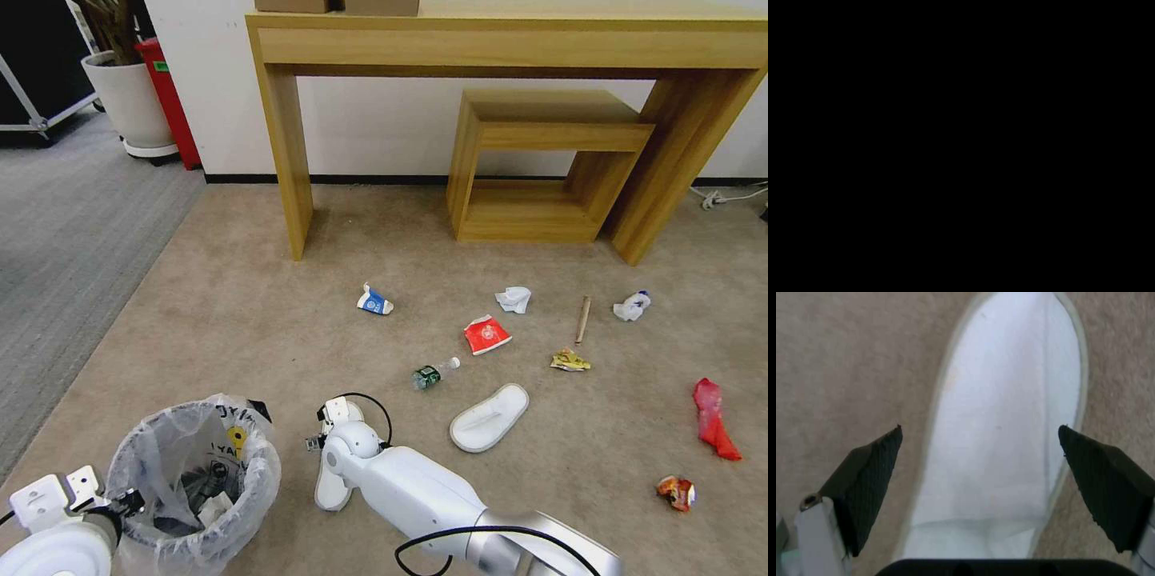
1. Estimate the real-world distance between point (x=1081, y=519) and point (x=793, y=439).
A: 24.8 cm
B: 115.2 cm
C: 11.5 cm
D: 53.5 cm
A: 24.8 cm
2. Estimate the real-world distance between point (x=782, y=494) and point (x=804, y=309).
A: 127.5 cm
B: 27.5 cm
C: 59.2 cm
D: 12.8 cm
D: 12.8 cm
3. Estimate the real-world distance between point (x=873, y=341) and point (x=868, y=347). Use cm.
0.6 cm
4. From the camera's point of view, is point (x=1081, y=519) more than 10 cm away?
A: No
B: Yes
B: Yes
